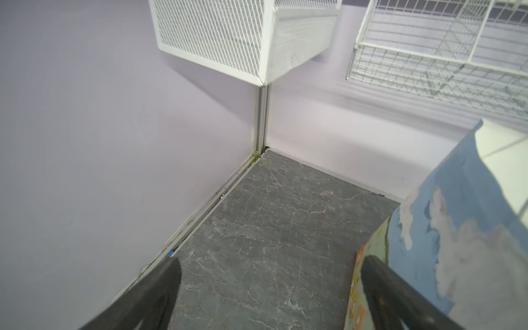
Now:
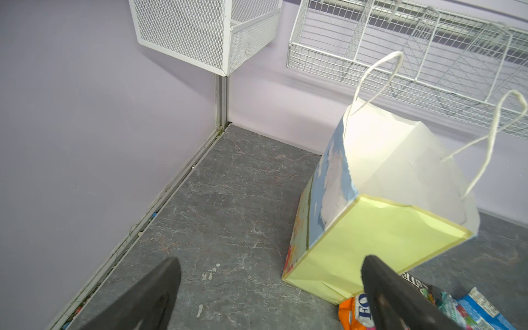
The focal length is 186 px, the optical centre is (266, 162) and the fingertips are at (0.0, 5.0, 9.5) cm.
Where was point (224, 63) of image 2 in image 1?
[261, 66]
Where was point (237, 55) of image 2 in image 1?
[281, 57]
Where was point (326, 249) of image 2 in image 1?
out of view
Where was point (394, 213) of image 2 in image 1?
out of view
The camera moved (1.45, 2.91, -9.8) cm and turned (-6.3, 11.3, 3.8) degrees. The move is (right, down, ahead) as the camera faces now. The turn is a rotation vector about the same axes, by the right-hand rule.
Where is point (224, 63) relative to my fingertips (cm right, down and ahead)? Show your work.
Match in image 1: (261, 66)
Lens distortion: small, but non-square pixels can throw off triangulation
Depth ≈ 24.9 cm
Right of the camera ≈ -5.6 cm
Down from the camera ≈ -12.5 cm
From the fingertips = (right, down, depth) - fingertips = (-5.6, -12.5, 24.9) - (0.0, 5.0, 9.5) = (-5.6, -17.5, 15.4) cm
Between the fingers? no
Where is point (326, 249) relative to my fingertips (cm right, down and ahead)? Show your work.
Match in image 1: out of view, so can't triangulate
Depth ≈ 23.6 cm
Right of the camera ≈ 7.6 cm
Down from the camera ≈ 10.3 cm
From the fingertips = (right, down, depth) - fingertips = (7.6, 10.3, 23.6) - (0.0, 5.0, 9.5) = (7.6, 5.3, 14.1) cm
Between the fingers? no
